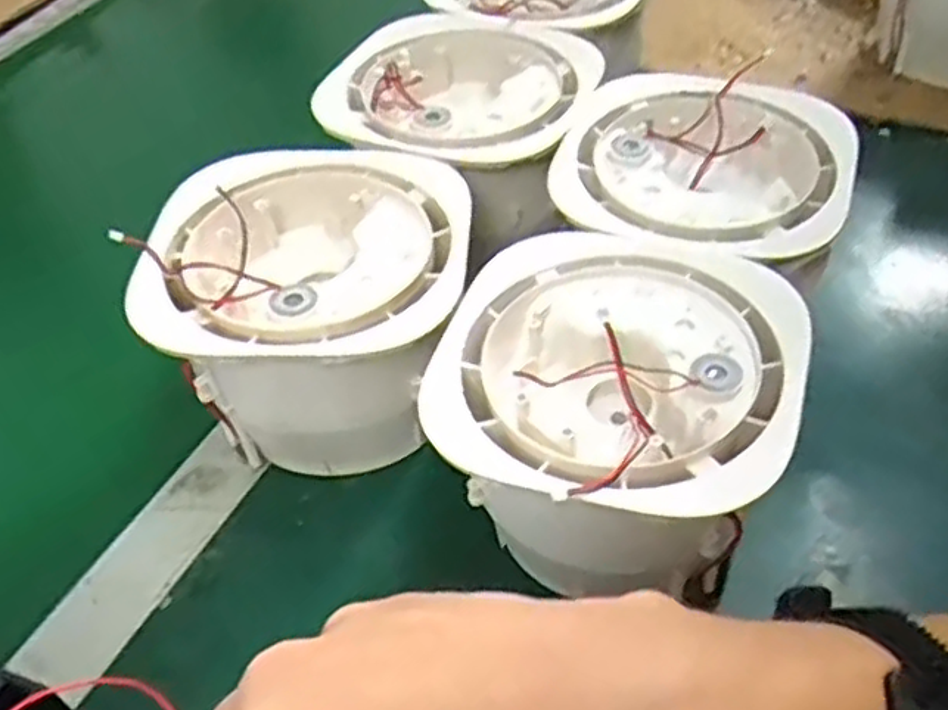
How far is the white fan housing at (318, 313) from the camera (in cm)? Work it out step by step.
Opposite edges: (124, 298), (460, 298)
Actual span ~ 16.0 cm
Apparent span = 460 - 124 = 336 px
Focal length ~ 880 px
Depth = focal length * actual span / apparent span = 880 * 16.0 / 336 = 41.9 cm
